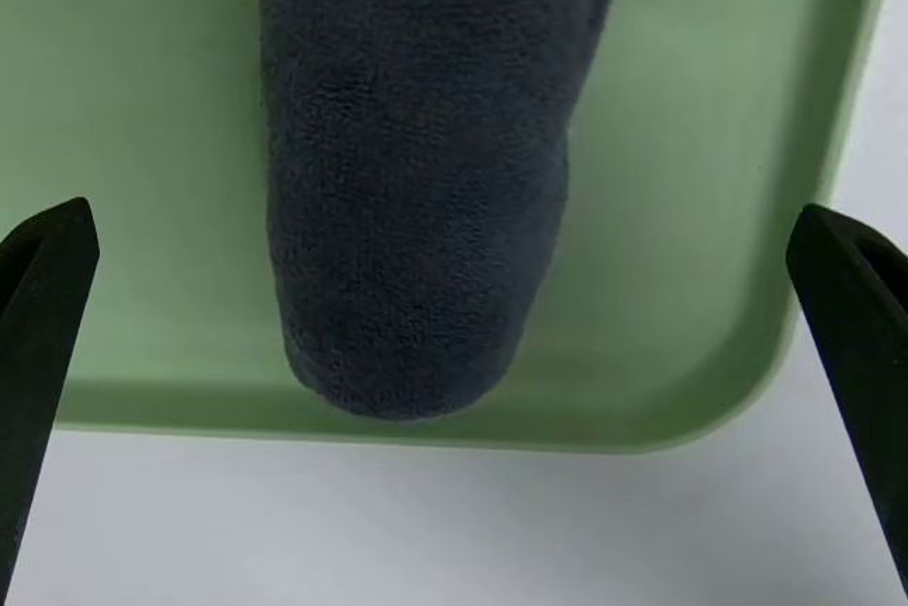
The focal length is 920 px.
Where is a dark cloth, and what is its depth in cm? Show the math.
Location: (437, 86)
Endpoints: (263, 91), (581, 91)
Apparent size = 581 − 263 = 318 px
Real size ≈ 5.2 cm
Depth = focal length × real size / apparent size = 920 × 5.2 / 318 = 15.0 cm
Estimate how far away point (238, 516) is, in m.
0.261
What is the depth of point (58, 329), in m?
0.106
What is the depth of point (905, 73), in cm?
17.3
